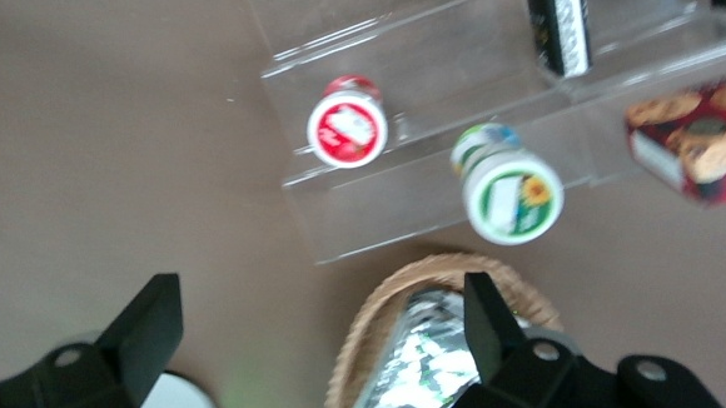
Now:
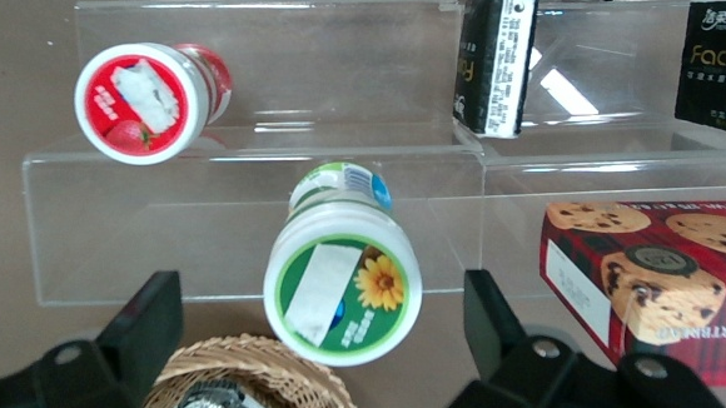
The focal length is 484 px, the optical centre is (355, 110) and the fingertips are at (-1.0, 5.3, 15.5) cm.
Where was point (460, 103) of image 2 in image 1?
[542, 58]
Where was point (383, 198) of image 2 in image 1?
[514, 139]
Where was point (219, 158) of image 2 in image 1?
[394, 146]
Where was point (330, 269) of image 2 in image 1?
[504, 192]
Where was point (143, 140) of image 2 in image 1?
[357, 151]
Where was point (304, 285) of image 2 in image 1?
[494, 205]
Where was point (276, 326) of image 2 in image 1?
[485, 229]
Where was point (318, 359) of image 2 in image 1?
[513, 240]
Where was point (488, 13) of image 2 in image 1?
out of view
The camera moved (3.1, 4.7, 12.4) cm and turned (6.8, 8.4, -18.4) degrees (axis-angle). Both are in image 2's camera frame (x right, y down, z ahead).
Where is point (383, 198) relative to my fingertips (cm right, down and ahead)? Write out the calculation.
Same point in image 1: (514, 139)
Lens distortion: small
Without the rotation = (514, 139) rotated by (-6.8, -8.4, 18.4) degrees = (416, 232)
Parallax in y = 232 - 198 = 34 px
Pixels from centre = 232 - 110 = 122 px
Depth = (focal length · move down - pixels from centre · move ahead) / parallax = (484 · 4.7 - 122 · 12.4) / 34 = (2274.8 - 1512.8) / 34 = 762 / 34 = 22.4 cm
Right of the camera = (x - centre x) · depth / focal length = (383 - 355) · 22.4 / 484 = 1.3 cm
Down from the camera = (y - centre y) · depth / focal length = (198 - 110) · 22.4 / 484 = 4.1 cm
From the fingertips = (right, down, depth) - fingertips = (1.3, 4.1, 22.4) - (-1.0, 5.3, 15.5) = (2.3, -1.2, 6.9) cm
If I closed now, would that point be between the fingertips? no
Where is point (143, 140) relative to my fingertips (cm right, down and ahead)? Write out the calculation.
Same point in image 1: (357, 151)
Lens distortion: small
Without the rotation = (357, 151) rotated by (-6.8, -8.4, 18.4) degrees = (263, 197)
Parallax in x = 263 - 143 = 120 px
Pixels from centre = 263 - 355 = -92 px
Depth = (focal length · move right - pixels from centre · move ahead) / parallax = (484 · 3.1 - (-92) · 12.4) / 120 = (1500.4 - (-1140.8)) / 120 = 2641.2 / 120 = 22.0 cm
Right of the camera = (x - centre x) · depth / focal length = (143 - 355) · 22.0 / 484 = -9.6 cm
Down from the camera = (y - centre y) · depth / focal length = (140 - 110) · 22.0 / 484 = 1.4 cm
From the fingertips = (right, down, depth) - fingertips = (-9.6, 1.4, 22.0) - (-1.0, 5.3, 15.5) = (-8.6, -3.9, 6.5) cm
If I closed now, would that point be between the fingertips? no
